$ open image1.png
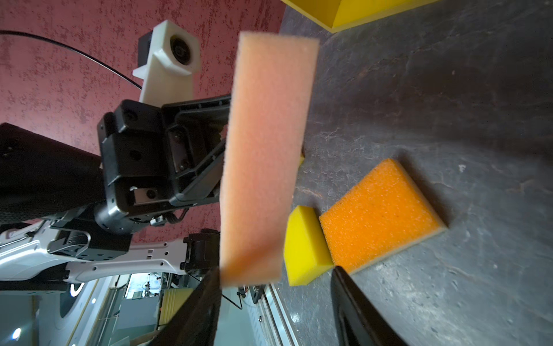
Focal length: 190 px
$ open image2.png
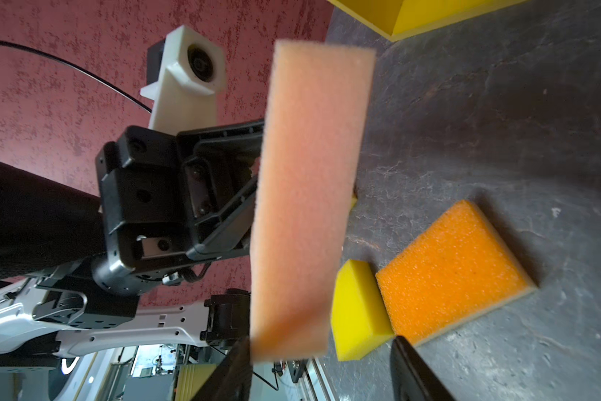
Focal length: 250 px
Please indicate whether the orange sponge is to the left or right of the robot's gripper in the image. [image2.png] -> right
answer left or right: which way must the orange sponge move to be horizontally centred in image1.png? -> left
